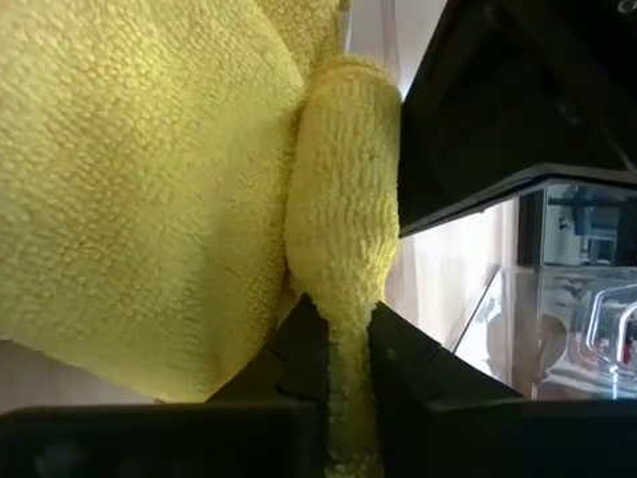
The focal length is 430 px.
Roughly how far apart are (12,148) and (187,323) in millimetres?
45

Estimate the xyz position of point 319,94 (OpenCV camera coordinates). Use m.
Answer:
(0.000, -0.036, 0.107)

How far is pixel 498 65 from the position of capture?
0.107 metres

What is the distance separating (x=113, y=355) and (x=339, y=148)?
64 mm

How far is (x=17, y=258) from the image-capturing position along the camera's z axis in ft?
0.202

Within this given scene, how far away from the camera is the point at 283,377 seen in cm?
6.4

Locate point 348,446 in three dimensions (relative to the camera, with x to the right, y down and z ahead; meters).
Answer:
(0.005, 0.037, 0.078)

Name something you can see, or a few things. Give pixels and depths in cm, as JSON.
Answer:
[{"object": "yellow towel", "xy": [344, 252], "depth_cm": 9.2}]

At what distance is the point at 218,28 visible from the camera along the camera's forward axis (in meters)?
0.086

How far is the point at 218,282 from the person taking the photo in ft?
0.305

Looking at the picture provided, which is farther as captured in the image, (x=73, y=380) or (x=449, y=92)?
(x=449, y=92)

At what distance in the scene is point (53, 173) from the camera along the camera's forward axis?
0.064 metres

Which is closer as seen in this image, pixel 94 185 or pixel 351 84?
pixel 94 185

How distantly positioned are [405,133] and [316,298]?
62 mm

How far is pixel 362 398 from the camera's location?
0.265ft

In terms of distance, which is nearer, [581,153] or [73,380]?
[73,380]

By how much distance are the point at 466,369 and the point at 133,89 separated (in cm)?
7.1

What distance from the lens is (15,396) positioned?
6.6cm
